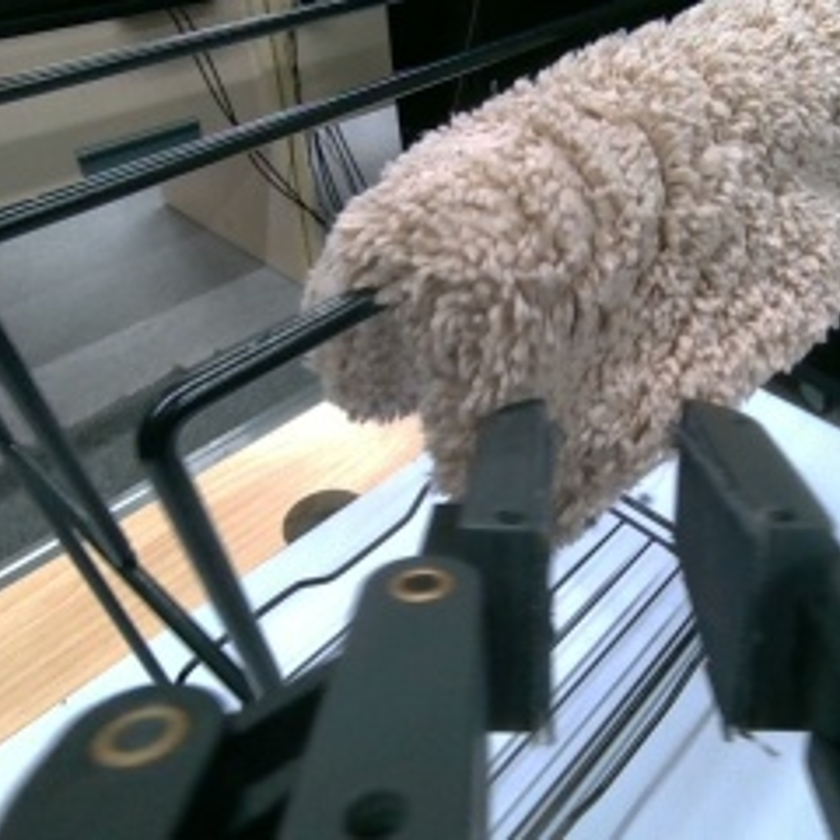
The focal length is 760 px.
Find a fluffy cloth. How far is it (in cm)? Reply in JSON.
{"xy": [610, 239], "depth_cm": 11.3}
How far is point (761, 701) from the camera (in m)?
0.08
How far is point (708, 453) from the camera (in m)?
0.09
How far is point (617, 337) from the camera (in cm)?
12.0
